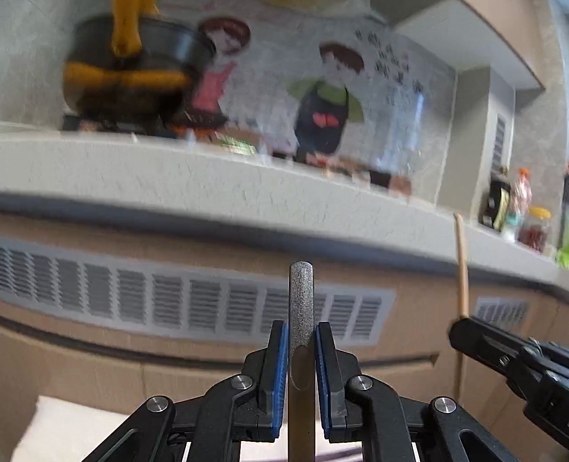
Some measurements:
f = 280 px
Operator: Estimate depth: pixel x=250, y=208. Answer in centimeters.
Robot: 21 cm.
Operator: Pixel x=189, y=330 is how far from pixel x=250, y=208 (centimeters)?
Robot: 14 cm.
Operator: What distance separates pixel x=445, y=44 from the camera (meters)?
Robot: 0.73 m.
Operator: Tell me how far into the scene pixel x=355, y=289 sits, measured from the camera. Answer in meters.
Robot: 0.29 m.
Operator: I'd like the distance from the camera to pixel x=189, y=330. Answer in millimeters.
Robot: 247 mm.
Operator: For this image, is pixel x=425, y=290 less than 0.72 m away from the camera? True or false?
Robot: True.
